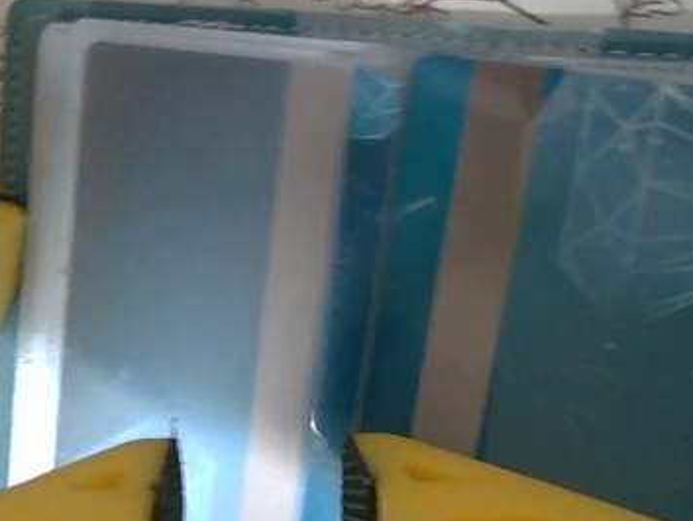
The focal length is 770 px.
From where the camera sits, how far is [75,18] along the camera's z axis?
4.92 inches

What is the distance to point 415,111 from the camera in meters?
0.099

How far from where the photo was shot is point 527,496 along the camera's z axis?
77mm

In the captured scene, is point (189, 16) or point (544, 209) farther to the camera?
point (189, 16)

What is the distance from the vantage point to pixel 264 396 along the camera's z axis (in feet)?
0.381

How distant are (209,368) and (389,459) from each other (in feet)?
0.144

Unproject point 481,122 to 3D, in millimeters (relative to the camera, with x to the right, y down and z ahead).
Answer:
(17, -17, 97)

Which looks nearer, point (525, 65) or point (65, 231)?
point (525, 65)

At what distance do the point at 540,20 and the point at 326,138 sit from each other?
3.3 centimetres

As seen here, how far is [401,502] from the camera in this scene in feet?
0.247

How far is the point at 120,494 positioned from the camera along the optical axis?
2.95 inches

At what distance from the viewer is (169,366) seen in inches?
4.85

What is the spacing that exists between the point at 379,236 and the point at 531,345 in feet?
0.076

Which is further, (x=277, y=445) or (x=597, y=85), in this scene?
(x=277, y=445)

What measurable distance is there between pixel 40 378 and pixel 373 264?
70 mm

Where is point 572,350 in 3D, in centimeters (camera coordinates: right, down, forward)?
(2.7, 1.1, 9.8)

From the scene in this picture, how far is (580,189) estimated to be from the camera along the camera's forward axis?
9.4cm
